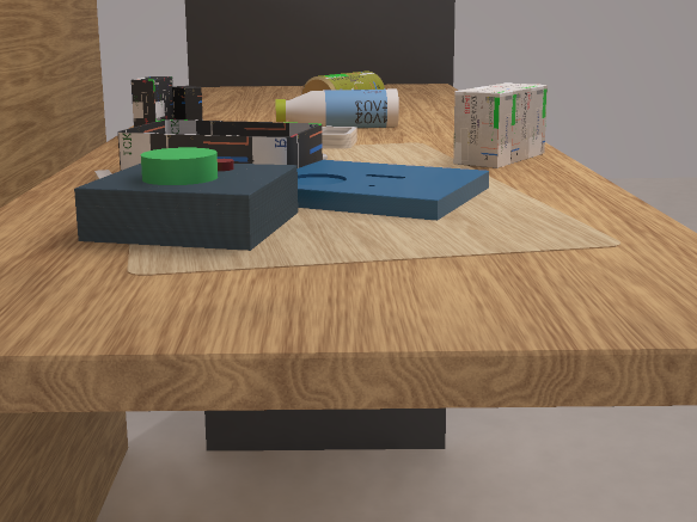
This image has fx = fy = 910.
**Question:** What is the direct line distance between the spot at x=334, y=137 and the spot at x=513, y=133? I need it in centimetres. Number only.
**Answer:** 21.6

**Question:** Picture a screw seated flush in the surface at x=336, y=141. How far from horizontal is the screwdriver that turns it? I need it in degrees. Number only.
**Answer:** 0

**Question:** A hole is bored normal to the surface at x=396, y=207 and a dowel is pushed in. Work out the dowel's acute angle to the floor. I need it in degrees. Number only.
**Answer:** 0

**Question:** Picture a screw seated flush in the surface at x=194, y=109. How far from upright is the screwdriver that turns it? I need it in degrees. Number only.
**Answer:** 90

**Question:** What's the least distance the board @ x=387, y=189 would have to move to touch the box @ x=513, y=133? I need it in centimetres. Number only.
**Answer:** 9.9

